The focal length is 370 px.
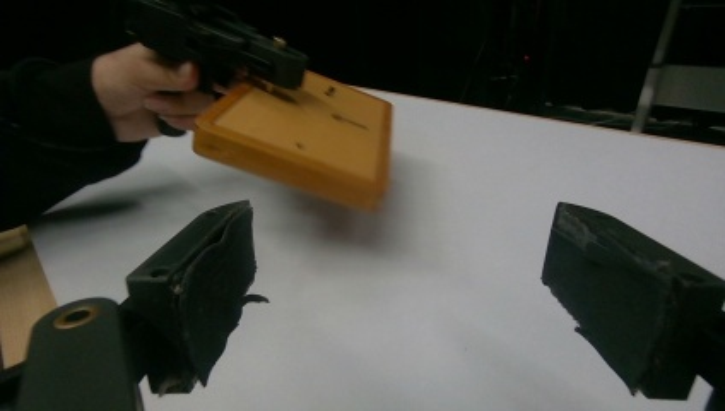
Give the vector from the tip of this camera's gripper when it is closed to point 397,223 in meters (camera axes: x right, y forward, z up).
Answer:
(0.021, 0.198, -0.009)

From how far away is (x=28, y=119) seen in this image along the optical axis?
11.73 inches

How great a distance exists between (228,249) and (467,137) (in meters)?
0.401

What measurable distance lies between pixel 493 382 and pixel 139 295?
0.581ft

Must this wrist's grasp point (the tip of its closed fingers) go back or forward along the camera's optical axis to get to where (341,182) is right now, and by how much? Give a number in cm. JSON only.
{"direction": "forward", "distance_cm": 11.9}

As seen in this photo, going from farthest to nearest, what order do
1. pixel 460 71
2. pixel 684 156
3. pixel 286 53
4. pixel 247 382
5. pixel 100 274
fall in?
pixel 460 71 → pixel 684 156 → pixel 100 274 → pixel 286 53 → pixel 247 382

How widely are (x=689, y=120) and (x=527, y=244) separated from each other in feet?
6.398

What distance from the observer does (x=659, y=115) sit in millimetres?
1660

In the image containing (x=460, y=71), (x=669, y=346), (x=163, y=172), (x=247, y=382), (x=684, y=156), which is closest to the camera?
(x=669, y=346)

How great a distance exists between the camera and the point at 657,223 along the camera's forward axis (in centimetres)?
27.4

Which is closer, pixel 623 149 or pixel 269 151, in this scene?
pixel 269 151

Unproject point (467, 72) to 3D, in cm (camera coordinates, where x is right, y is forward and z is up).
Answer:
(52.5, 184.0, 65.5)

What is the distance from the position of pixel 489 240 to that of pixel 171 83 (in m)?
0.266

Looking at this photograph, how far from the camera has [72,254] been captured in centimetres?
32.3

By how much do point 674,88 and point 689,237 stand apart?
1.603 m

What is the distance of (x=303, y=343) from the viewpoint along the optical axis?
0.220 m

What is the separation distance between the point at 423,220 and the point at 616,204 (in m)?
0.156

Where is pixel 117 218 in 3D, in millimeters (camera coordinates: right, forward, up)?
(-244, 368, -13)

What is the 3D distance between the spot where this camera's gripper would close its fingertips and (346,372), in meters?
0.123

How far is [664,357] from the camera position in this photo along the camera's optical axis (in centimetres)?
6.1

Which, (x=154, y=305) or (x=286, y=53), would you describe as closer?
(x=154, y=305)

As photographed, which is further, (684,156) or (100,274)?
(684,156)

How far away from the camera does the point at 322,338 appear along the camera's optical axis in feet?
0.726

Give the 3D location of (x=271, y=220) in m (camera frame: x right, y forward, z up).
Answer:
(-0.082, 0.337, -0.014)

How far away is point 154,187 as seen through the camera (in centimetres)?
41.8

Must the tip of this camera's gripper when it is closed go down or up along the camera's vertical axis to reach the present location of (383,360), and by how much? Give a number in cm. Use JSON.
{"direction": "down", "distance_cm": 7.9}

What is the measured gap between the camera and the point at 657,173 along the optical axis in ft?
1.085
